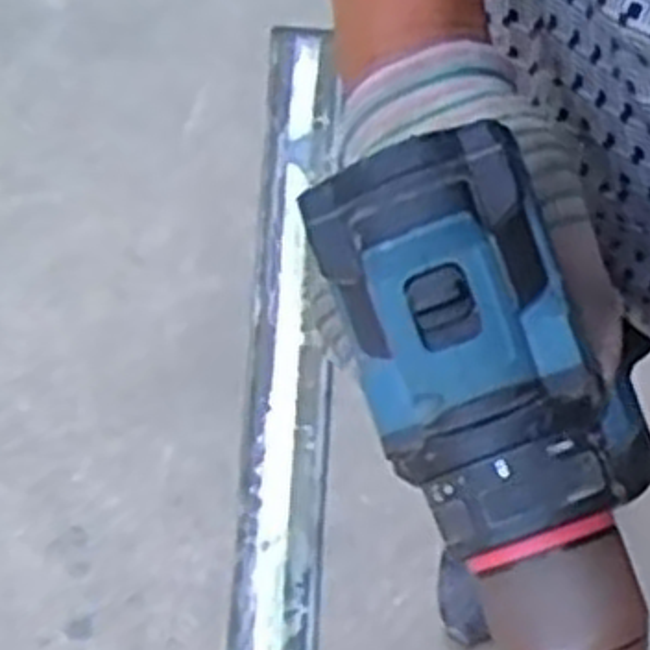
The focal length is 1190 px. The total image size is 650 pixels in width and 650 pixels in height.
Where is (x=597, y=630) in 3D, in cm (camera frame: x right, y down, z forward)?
(6.4, 7.2, 27.4)

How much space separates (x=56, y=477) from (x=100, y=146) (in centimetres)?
40.1

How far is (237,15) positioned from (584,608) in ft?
4.403

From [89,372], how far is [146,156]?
281mm

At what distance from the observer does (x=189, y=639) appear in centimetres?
126.0

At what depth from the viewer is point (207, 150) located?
1.460 metres

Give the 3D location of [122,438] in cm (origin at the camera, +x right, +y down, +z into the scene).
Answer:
(-22.1, 12.6, 133.6)

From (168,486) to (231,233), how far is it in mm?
325

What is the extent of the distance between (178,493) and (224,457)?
67mm

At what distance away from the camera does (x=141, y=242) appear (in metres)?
1.426

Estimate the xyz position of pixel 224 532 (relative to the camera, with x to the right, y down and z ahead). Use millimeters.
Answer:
(-109, 227, 1304)

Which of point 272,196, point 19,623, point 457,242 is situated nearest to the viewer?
point 457,242

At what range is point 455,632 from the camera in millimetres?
1237

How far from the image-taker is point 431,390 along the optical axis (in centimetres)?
28.2

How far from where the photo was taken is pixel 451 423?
27.8 centimetres

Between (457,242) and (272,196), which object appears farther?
(272,196)

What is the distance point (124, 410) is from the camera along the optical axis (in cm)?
134.9

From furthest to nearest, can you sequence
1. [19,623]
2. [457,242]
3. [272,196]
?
[19,623] → [272,196] → [457,242]

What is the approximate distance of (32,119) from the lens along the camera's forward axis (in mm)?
1476

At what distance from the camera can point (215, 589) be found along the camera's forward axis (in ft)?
4.199

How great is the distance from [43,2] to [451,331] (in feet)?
4.608

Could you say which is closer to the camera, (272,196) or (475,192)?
(475,192)
